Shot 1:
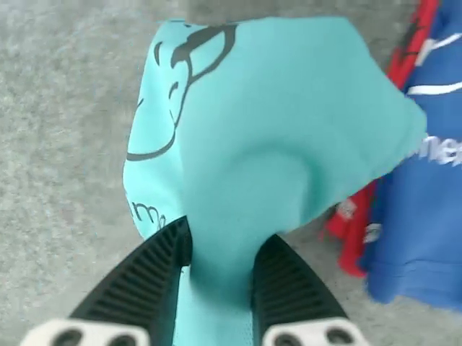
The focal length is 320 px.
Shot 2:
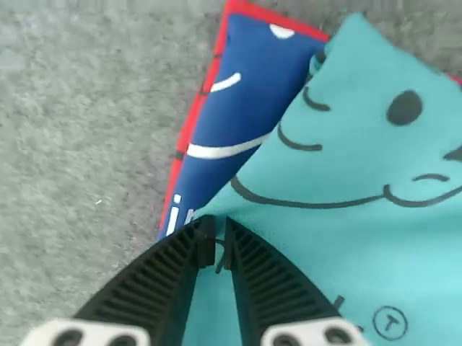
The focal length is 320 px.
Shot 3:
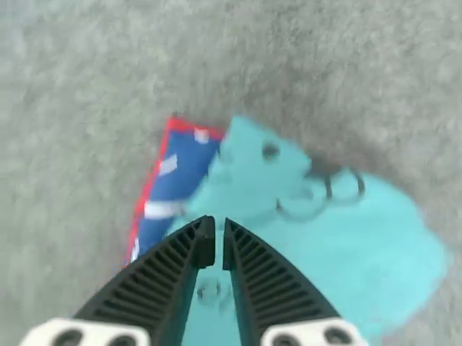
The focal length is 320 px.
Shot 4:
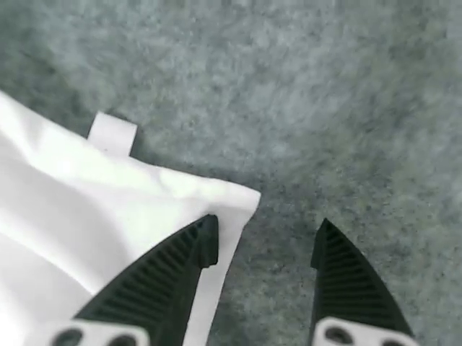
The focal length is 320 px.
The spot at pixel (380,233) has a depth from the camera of 13.0 cm.
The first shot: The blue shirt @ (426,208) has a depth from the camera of 19.5 cm.
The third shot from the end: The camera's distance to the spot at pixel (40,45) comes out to 13.5 cm.
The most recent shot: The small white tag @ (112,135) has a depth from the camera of 11.3 cm.
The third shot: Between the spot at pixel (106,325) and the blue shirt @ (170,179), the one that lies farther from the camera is the blue shirt @ (170,179).
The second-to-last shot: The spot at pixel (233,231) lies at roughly 12.2 cm from the camera.
